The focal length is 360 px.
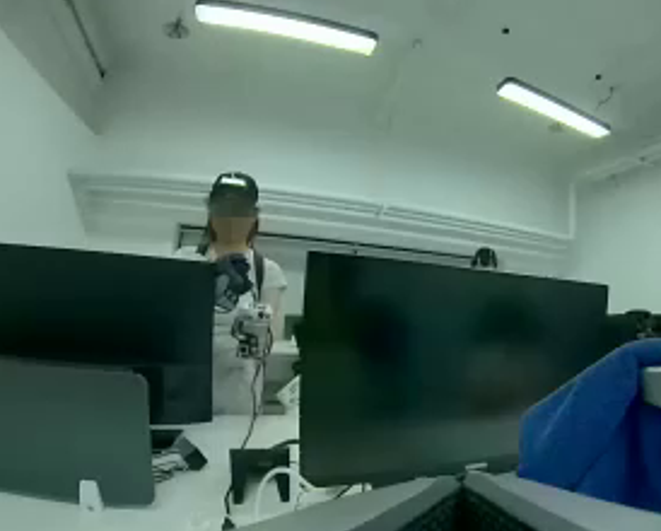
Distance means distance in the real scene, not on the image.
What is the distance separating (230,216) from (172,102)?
2705 mm

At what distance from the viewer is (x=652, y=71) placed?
2219 mm

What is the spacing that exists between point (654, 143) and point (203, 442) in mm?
4020

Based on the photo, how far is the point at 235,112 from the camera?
11.158 ft

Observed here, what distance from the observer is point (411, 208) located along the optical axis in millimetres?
3357

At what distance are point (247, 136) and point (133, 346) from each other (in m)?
2.940

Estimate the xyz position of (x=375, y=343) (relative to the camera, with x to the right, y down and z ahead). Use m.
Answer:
(0.064, 0.118, 0.542)

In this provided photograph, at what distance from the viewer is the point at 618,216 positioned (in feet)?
10.021

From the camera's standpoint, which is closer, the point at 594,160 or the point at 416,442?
the point at 416,442

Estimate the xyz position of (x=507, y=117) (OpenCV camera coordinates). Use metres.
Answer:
(1.768, -1.639, 3.438)

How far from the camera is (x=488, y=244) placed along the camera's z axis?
12.186 feet

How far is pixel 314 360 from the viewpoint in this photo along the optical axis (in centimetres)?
53.2

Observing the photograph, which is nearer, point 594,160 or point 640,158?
point 640,158

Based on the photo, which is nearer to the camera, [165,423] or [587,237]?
[165,423]

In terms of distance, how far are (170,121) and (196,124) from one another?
0.249 m

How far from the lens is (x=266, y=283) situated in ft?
4.418

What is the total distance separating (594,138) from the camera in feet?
10.771

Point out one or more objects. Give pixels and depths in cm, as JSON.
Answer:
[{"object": "cloth", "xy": [611, 421], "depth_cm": 17.8}]
